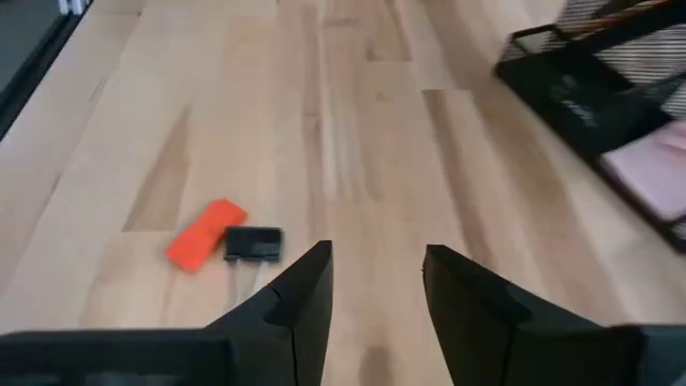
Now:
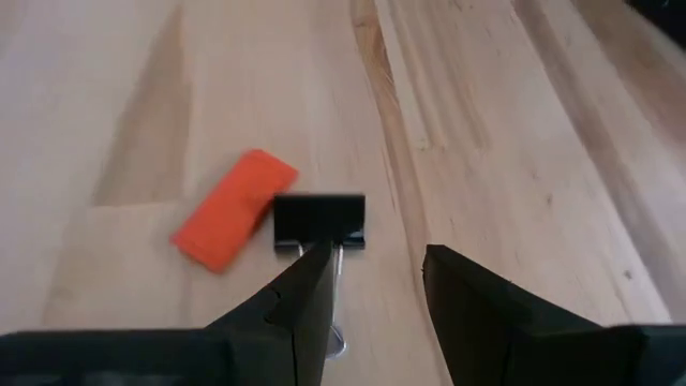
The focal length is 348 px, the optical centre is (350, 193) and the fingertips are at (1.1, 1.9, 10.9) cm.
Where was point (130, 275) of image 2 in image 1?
[140, 273]
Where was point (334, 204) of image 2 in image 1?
[262, 233]
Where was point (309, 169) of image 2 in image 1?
[255, 212]
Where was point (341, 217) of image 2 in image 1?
[265, 241]
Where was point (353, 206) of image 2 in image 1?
[273, 235]
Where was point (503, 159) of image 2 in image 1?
[390, 208]
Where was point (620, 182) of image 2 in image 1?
[473, 227]
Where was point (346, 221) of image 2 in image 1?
[269, 244]
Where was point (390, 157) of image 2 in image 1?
[311, 206]
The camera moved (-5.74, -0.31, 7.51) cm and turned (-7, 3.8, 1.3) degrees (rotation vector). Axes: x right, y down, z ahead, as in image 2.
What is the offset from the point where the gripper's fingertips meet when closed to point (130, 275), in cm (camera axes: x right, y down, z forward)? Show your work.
Match in image 1: (140, 273)
Lens distortion: small
Corrected for the turn = (140, 273) rotated by (7, -3.8, -1.3) degrees = (114, 237)
Parallax in y = 237 − 275 = -38 px
Pixels from centre = 237 − 193 = 44 px
Depth = (focal length × move down − pixels from centre × move ahead) / parallax = (348 × (-0.31) − 44 × 7.51) / (-38) = (-107.88 − 330.44) / (-38) = -438.32 / (-38) = 11.5 cm
Right of the camera = (x − centre x) × depth / focal length = (130 − 350) × 11.5 / 348 = -7.3 cm
Down from the camera = (y − centre y) × depth / focal length = (275 − 193) × 11.5 / 348 = 2.7 cm
Offset = (right, down, depth) − fingertips = (-7.3, 2.7, 11.5) − (1.1, 1.9, 10.9) = (-8.4, 0.8, 0.6) cm
Would closing now pinch that exact spot? no
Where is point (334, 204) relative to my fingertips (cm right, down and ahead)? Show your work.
Match in image 1: (262, 233)
Lens distortion: small
Corrected for the turn = (262, 233) rotated by (7, -3.8, -1.3) degrees = (238, 193)
Parallax in x = 238 − 334 = -96 px
Pixels from centre = 238 − 350 = -112 px
Depth = (focal length × move right − pixels from centre × move ahead) / parallax = (348 × (-5.74) − (-112) × 7.51) / (-96) = (-1997.52 − (-841.12)) / (-96) = -1156.4 / (-96) = 12.0 cm
Right of the camera = (x − centre x) × depth / focal length = (334 − 350) × 12.0 / 348 = -0.6 cm
Down from the camera = (y − centre y) × depth / focal length = (204 − 193) × 12.0 / 348 = 0.4 cm
Offset = (right, down, depth) − fingertips = (-0.6, 0.4, 12.0) − (1.1, 1.9, 10.9) = (-1.7, -1.5, 1.1) cm
Would closing now pinch that exact spot? no
